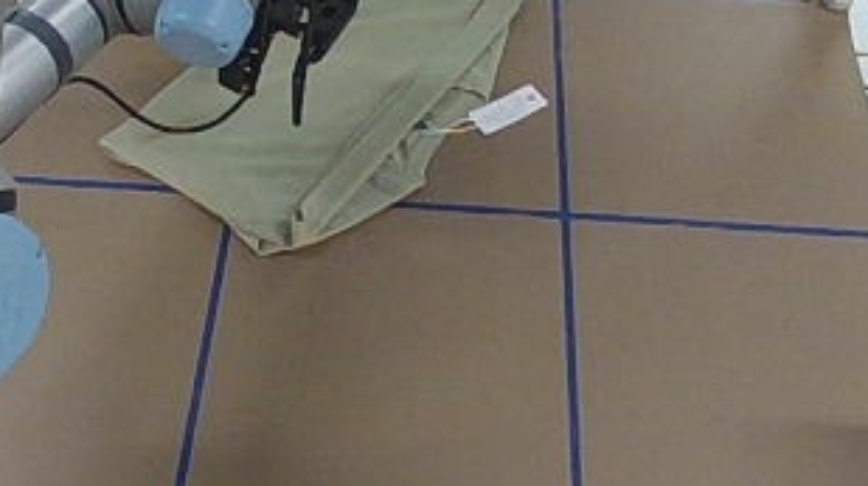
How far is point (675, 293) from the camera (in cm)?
117.6
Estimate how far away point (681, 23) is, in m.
1.421
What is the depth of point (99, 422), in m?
1.080
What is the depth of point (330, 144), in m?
1.288
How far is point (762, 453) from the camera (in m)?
1.062
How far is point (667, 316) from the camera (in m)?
1.155
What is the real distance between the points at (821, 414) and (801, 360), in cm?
6.2
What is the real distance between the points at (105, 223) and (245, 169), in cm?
17.7
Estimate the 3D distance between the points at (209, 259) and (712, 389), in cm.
57.3
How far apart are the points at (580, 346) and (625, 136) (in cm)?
31.4
